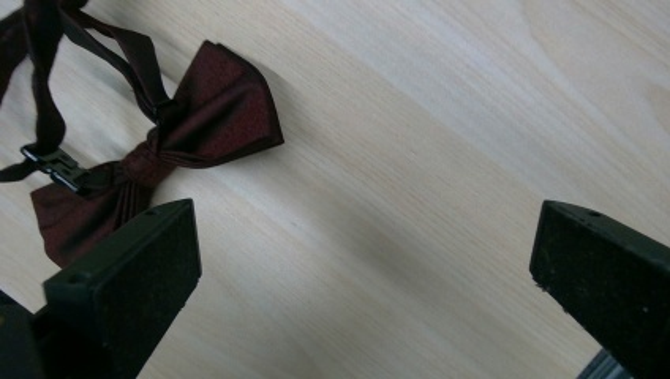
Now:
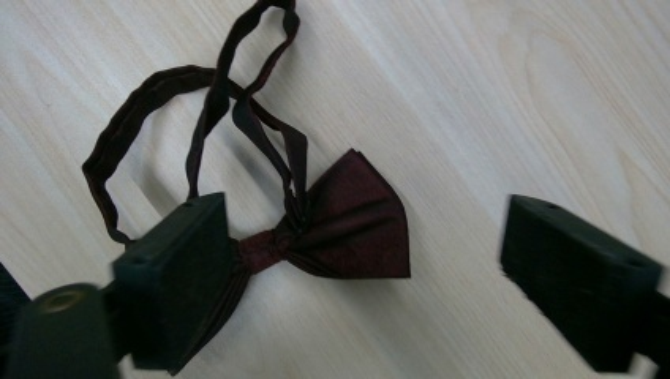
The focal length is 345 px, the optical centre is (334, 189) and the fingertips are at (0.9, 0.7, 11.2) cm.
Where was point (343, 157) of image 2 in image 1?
[199, 50]
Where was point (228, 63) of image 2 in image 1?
out of view
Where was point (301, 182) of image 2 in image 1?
[153, 82]
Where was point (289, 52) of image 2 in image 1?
out of view
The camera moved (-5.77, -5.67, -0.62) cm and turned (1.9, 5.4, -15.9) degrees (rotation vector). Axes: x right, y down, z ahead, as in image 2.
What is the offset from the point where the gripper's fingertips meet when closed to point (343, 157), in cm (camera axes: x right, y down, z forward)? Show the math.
Match in image 1: (199, 50)
Lens distortion: small
With the camera's turn undone = (199, 50) rotated by (-1.9, -5.4, 15.9) degrees = (206, 22)
Parallax in x = 206 - 343 = -137 px
Pixels from centre = 206 - 334 = -128 px
Depth = (focal length × move right - pixels from centre × move ahead) / parallax = (345 × (-5.77) - (-128) × (-0.62)) / (-137) = (-1990.65 - 79.36) / (-137) = -2070.01 / (-137) = 15.1 cm
Right of the camera = (x - centre x) × depth / focal length = (343 - 334) × 15.1 / 345 = 0.4 cm
Down from the camera = (y - centre y) × depth / focal length = (157 - 189) × 15.1 / 345 = -1.4 cm
Offset = (right, down, depth) - fingertips = (0.4, -1.4, 15.1) - (0.9, 0.7, 11.2) = (-0.5, -2.1, 3.9) cm
Between the fingers? no
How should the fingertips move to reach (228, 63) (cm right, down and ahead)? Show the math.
Match in image 1: out of view, so can't triangulate
Estimated depth ≈ 15.3 cm
Right of the camera = (x - centre x) × depth / focal length = (228 - 334) × 15.3 / 345 = -4.7 cm
Down from the camera = (y - centre y) × depth / focal length = (63 - 189) × 15.3 / 345 = -5.6 cm
Offset = (right, down, depth) - fingertips = (-4.7, -5.6, 15.3) - (0.9, 0.7, 11.2) = (-5.6, -6.3, 4.1) cm
Between the fingers? no
